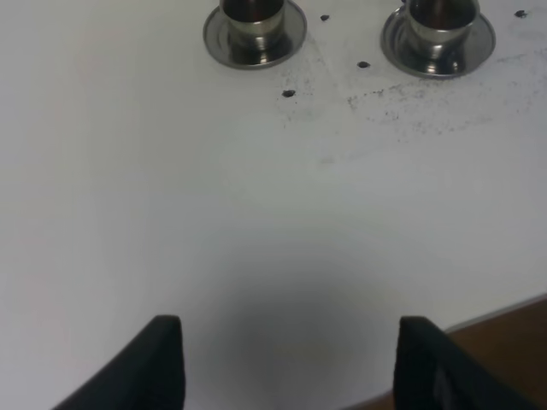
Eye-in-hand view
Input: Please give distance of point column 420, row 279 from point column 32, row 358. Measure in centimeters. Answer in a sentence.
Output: The distance from point column 420, row 279 to point column 32, row 358 is 27.0 centimeters.
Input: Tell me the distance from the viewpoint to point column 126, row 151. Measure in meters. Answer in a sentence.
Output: In this image, the depth of point column 126, row 151 is roughly 0.437 meters.
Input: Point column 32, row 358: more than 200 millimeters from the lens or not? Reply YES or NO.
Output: YES
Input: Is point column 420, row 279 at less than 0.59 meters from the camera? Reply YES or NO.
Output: YES
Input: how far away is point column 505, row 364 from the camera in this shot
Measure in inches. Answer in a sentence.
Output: Measured from the camera, point column 505, row 364 is 13.0 inches away.
